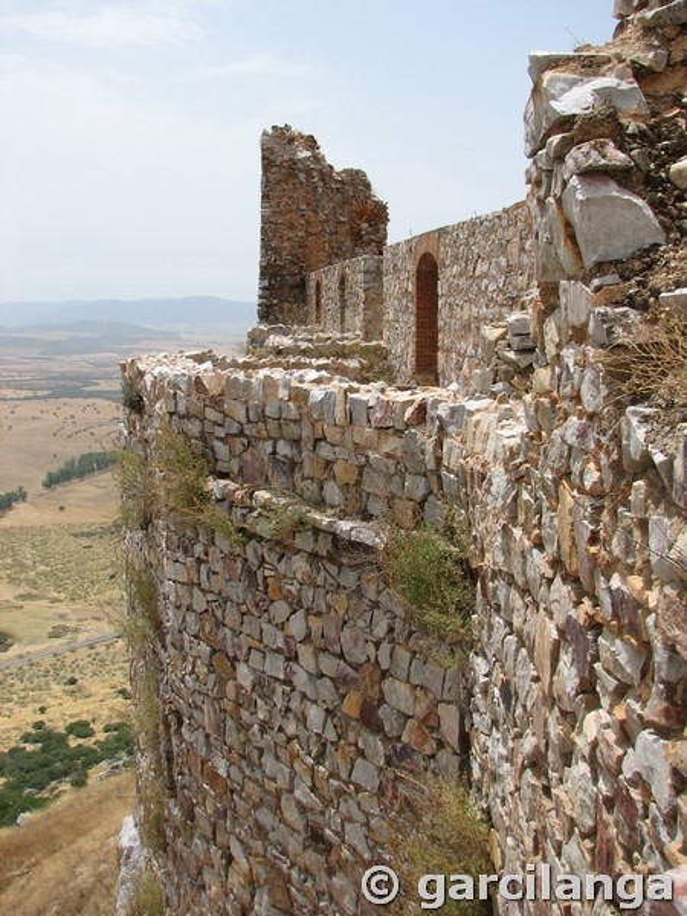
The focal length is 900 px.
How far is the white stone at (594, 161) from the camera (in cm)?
257.4
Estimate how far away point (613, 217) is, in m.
2.531
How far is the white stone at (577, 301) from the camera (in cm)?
265.0
